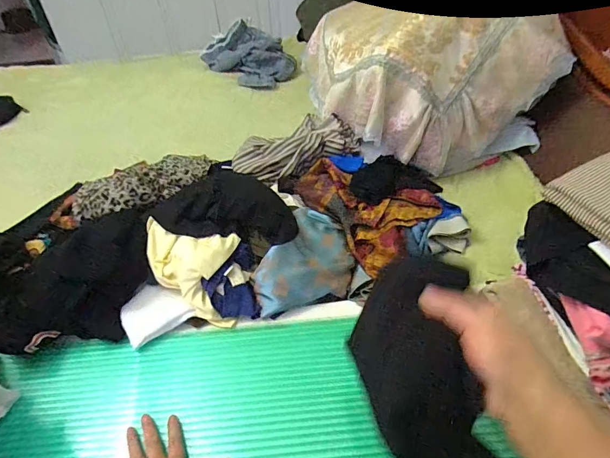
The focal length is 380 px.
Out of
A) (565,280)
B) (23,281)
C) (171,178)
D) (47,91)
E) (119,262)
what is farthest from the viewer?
(47,91)

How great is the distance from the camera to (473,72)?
0.829 meters

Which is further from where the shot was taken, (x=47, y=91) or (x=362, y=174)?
(x=47, y=91)

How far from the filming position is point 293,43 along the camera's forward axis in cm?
180.6

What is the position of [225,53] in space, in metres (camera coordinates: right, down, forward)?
(-0.319, -0.709, 1.537)

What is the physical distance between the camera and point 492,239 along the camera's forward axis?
0.823 meters

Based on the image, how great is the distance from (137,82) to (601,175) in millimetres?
1660

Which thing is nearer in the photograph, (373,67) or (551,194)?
(551,194)

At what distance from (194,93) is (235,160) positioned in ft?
2.410

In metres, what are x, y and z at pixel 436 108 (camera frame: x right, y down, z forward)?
(0.293, -0.270, 0.848)

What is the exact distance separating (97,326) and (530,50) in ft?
3.405

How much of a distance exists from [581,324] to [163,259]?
63.8 centimetres

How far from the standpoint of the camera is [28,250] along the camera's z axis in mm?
687

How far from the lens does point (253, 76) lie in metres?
1.492

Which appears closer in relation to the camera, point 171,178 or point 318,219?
point 318,219

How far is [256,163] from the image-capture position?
934 mm

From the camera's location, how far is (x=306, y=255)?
0.712m

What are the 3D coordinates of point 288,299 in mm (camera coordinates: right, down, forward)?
(-28, 124, 669)

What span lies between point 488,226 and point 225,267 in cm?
59.0

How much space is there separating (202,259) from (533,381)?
0.533 meters

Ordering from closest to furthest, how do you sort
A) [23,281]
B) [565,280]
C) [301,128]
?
[565,280] → [23,281] → [301,128]

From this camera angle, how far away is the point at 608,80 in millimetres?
821

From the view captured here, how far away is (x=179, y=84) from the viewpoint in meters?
1.585
